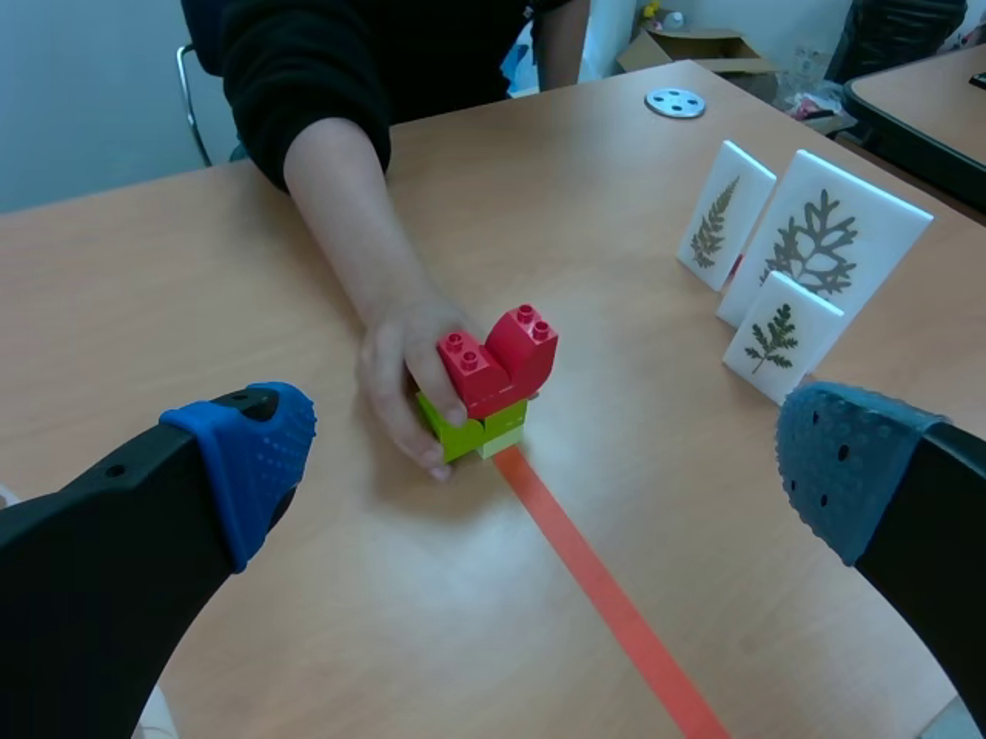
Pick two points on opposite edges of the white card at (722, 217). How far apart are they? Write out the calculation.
Real size ≈ 10.9 cm
Opposite edges: (695, 272), (752, 158)
Size in the image = √((752 − 695)² + (272 − 158)²) = 127 px
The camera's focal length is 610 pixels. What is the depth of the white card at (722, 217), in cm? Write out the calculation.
Depth = focal length × real size ÷ size in the image = 610 × 10.9 ÷ 127 = 52.4 cm
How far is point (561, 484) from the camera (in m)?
0.397
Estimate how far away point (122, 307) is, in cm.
47.0
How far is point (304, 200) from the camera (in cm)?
47.9
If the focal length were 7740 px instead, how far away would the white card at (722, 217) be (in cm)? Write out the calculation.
Depth = focal length × real size ÷ size in the image = 7740 × 10.9 ÷ 127 = 664.3 cm
